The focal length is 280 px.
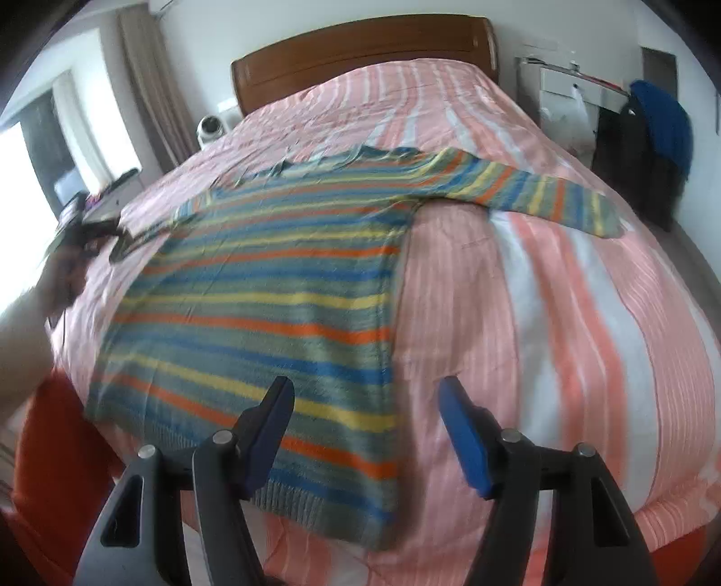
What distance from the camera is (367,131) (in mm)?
592

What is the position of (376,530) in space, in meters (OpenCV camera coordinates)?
(0.006, 0.121, 0.117)

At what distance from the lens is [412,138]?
0.483 metres

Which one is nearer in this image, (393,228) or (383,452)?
(383,452)

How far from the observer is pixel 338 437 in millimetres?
153

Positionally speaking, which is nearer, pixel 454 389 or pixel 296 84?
pixel 454 389

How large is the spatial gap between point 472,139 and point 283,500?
57.5 cm

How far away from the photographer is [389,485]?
0.433 ft

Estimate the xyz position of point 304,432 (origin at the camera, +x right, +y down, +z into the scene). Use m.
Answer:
(-0.038, 0.076, 0.157)

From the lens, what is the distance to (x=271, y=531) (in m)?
0.120

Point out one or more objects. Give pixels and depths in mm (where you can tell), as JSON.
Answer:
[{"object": "striped knit sweater", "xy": [270, 288], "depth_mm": 233}, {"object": "wooden headboard", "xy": [360, 45]}, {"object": "pink striped bedspread", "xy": [563, 293], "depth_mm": 187}]

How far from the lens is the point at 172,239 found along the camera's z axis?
1.144 feet

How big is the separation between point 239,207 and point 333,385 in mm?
343

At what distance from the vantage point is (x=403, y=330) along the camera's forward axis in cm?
19.1

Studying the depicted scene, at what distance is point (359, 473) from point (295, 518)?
0.163 feet

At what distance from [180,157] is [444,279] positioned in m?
2.608

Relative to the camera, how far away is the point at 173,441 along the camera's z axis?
0.530 ft

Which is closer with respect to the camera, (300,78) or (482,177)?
(482,177)
